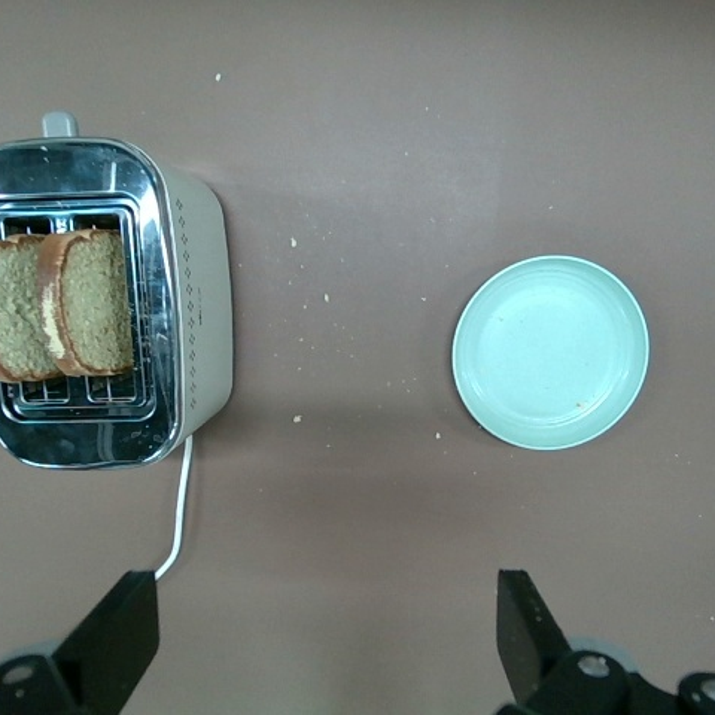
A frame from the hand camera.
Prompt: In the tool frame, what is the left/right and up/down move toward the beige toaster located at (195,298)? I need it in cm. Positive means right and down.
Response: [-13.0, -8.8]

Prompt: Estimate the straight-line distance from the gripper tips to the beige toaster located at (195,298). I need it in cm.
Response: 35.5

